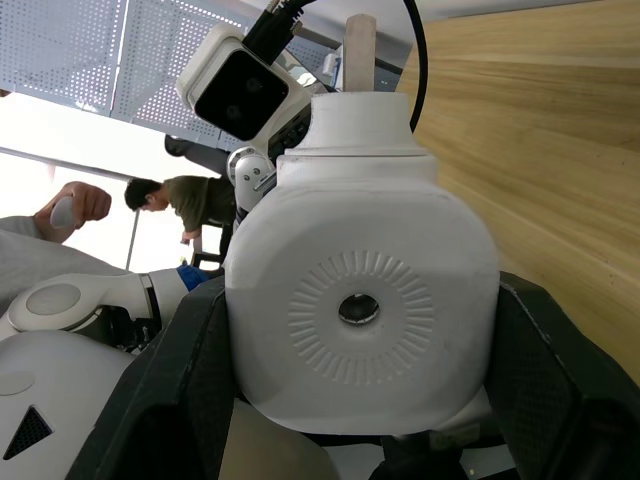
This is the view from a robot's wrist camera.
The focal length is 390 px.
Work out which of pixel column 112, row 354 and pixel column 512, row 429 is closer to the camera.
Pixel column 512, row 429.
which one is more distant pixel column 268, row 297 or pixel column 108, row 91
Pixel column 108, row 91.
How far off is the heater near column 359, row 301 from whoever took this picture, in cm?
Around 8.2 cm.
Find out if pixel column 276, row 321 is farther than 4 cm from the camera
Yes.
